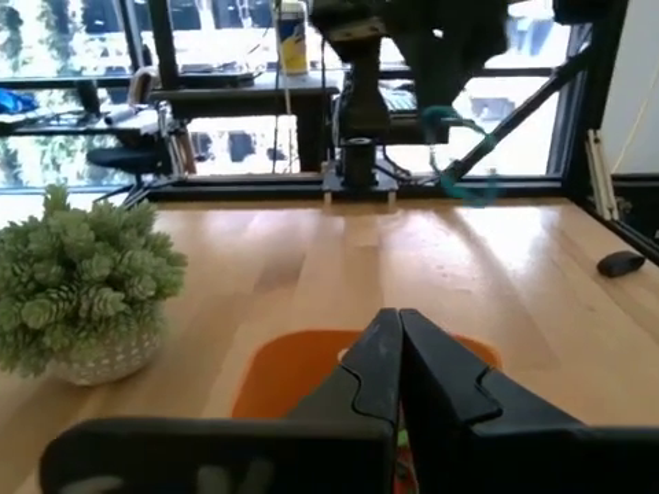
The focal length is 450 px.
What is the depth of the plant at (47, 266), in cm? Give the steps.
True size ~ 10.5 cm
Opposite edges: (19, 222), (100, 348)
Size in pixels = sqrt((100 - 19)**2 + (348 - 222)**2) = 150 px
Distance = focal length * true size / size in pixels = 450 * 10.5 / 150 = 31.5 cm
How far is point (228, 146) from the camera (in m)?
2.984
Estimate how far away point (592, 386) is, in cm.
34.1
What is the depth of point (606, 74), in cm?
66.1
